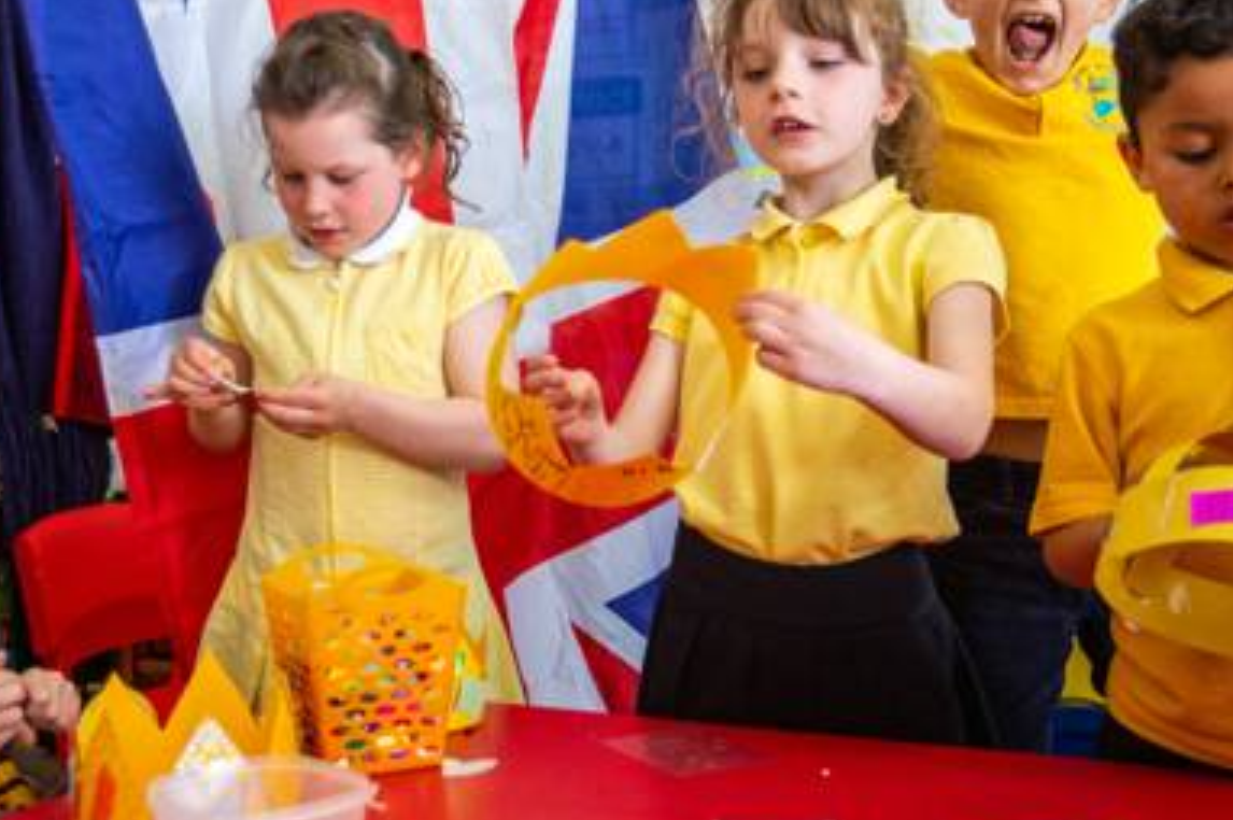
- the yellow paper crown seen at (637, 266) breadth (cm): 20
- camera-to-yellow paper crown seen at (637, 266) distance (cm): 148
- the yellow plastic basket seen at (366, 653) width across (cm): 13
- true distance the yellow plastic basket seen at (366, 653) to the yellow paper crown seen at (637, 266) (cm): 33
